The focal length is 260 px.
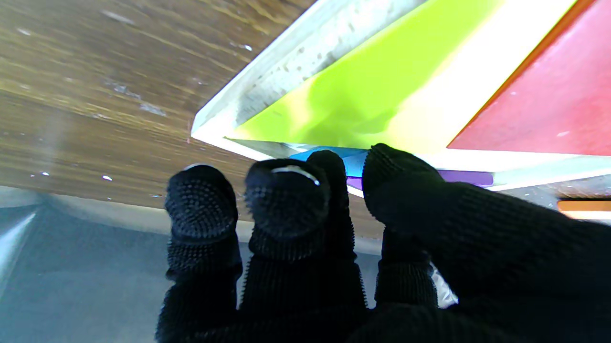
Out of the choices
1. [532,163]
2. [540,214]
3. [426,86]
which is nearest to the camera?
[540,214]

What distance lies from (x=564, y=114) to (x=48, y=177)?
318 mm

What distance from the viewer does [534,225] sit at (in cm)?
5.1

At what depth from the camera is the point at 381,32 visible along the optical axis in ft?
0.206

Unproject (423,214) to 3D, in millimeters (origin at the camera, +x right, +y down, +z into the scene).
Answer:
(29, 12, 67)

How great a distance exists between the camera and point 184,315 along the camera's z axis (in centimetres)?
8.4

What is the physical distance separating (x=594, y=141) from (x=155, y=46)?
16.5 cm

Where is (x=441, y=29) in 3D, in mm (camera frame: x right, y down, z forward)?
(30, -33, 61)

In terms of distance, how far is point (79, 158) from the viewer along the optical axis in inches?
6.52

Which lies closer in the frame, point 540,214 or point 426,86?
point 540,214

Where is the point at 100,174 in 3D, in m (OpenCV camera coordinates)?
(-0.156, 0.004, 0.191)

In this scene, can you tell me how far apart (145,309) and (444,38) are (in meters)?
0.416

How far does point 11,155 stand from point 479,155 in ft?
0.927

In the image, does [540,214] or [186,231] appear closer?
[540,214]

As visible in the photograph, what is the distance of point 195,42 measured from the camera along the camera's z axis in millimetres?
78

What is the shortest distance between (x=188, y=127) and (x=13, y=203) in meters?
0.321

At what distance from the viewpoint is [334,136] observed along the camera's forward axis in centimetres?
11.0

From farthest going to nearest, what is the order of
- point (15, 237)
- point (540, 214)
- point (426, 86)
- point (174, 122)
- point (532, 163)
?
point (15, 237)
point (532, 163)
point (174, 122)
point (426, 86)
point (540, 214)

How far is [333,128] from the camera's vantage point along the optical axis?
105mm

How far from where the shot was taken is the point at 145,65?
0.087 metres

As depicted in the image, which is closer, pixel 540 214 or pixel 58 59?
pixel 540 214

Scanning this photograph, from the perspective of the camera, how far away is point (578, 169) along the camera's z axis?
0.134 metres

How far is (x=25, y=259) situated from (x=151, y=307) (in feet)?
0.472
